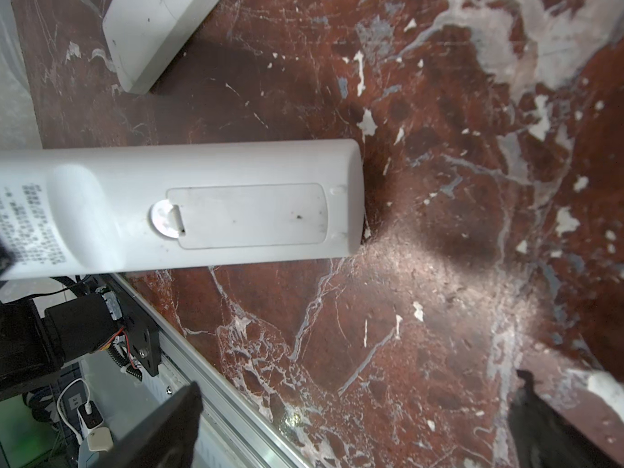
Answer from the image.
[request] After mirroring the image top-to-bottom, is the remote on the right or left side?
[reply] Left
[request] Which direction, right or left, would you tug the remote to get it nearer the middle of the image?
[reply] Right
